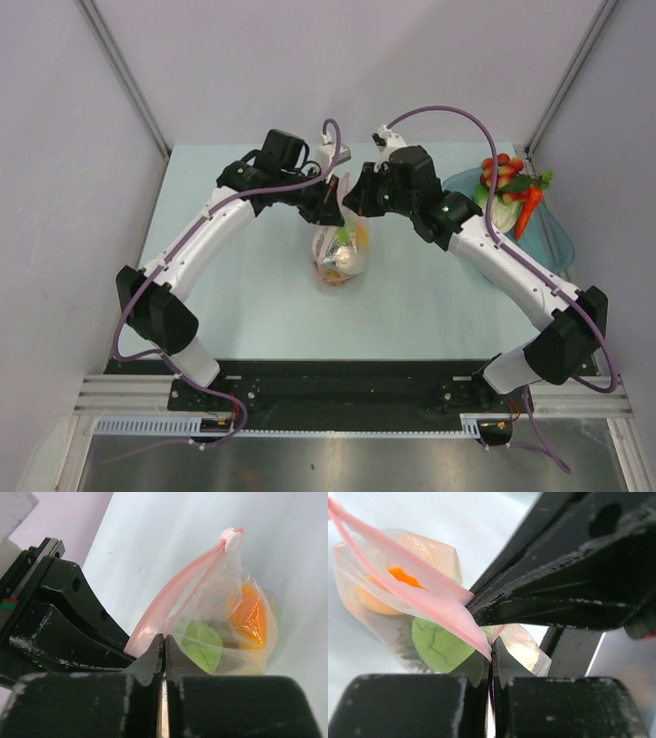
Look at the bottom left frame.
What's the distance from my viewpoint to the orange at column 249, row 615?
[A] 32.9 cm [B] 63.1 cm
A
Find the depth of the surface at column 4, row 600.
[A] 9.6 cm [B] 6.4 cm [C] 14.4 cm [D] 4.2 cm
A
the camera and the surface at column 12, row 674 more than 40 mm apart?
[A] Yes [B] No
A
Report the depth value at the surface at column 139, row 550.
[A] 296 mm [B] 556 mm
B
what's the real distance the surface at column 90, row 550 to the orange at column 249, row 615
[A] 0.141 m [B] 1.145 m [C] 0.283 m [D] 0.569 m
D
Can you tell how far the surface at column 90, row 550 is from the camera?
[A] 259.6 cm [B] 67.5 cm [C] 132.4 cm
B
